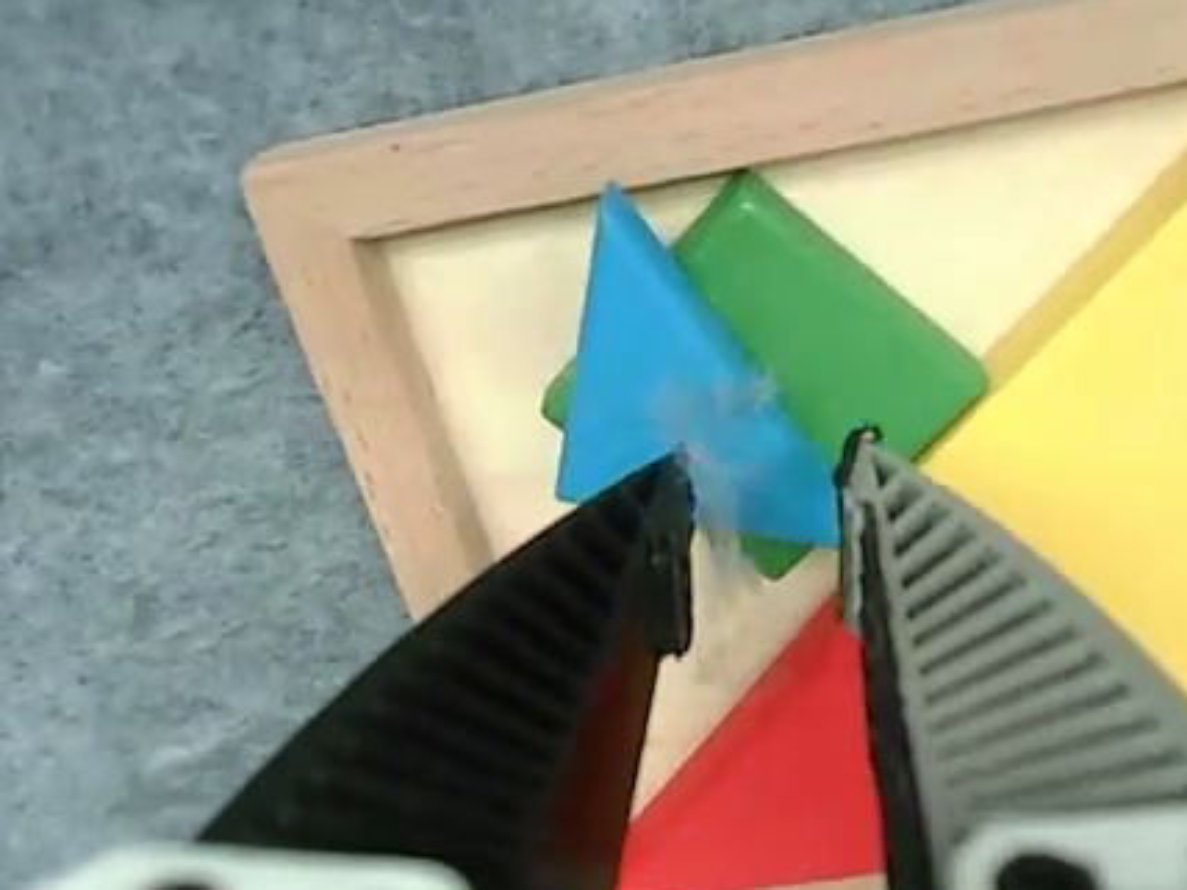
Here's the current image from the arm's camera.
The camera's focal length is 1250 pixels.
Horizontally, relative to the green square at pixel (x=855, y=356), is the blue triangle at pixel (x=664, y=378) left or right in the picture? left
So the gripper opens to 1 in. Is the green square at pixel (x=855, y=356) narrow enough for it? yes
